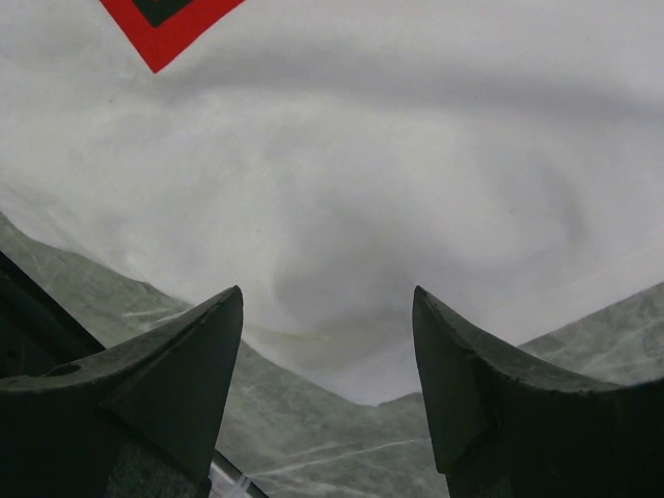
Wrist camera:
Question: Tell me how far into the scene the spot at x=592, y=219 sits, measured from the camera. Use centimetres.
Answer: 19.9 cm.

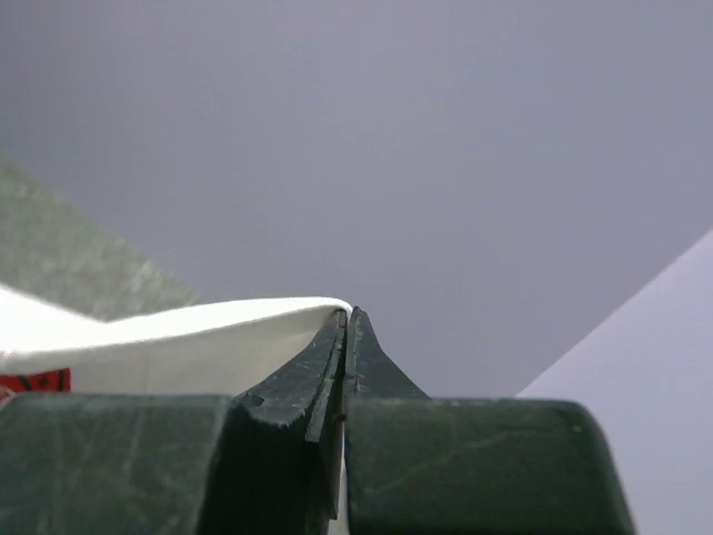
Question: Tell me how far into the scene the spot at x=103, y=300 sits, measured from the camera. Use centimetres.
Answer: 78.4 cm.

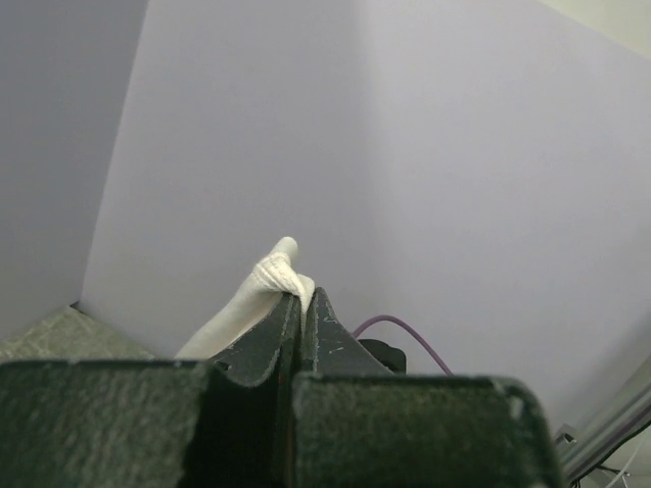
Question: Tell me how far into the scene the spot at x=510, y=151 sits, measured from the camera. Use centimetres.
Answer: 59.7 cm.

